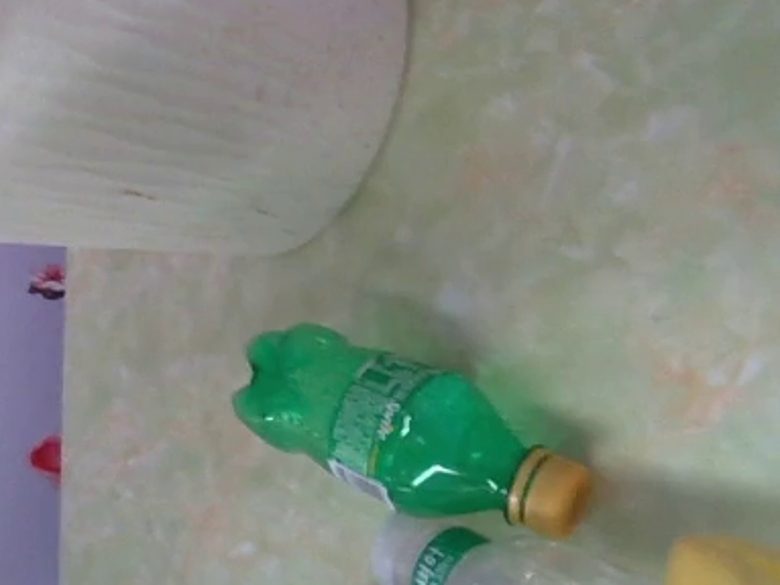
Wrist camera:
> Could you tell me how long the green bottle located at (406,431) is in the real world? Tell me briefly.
15.4 cm.
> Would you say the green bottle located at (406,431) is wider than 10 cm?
no
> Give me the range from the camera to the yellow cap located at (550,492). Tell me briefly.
28.4 cm.
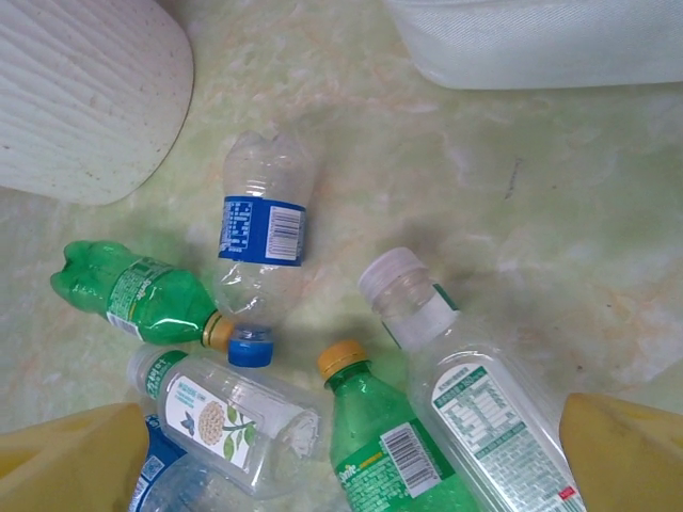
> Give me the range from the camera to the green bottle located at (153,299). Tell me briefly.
29.8 cm.
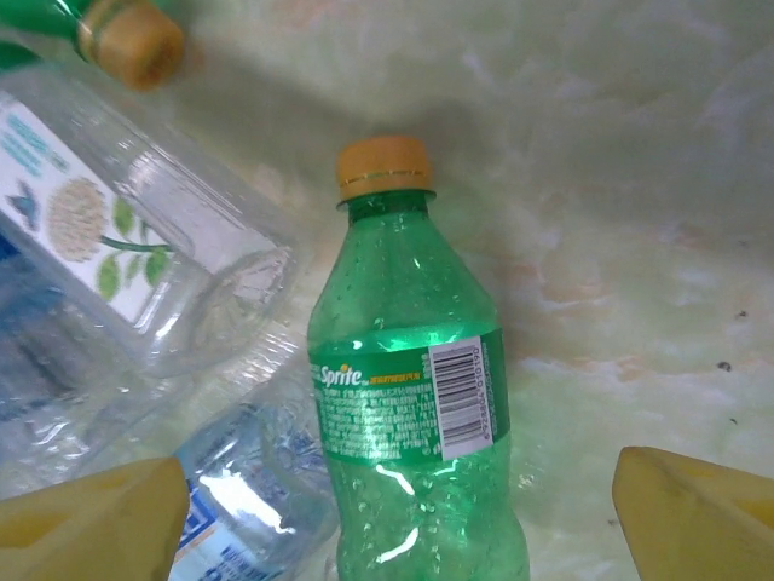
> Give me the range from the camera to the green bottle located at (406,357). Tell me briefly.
12.5 cm.
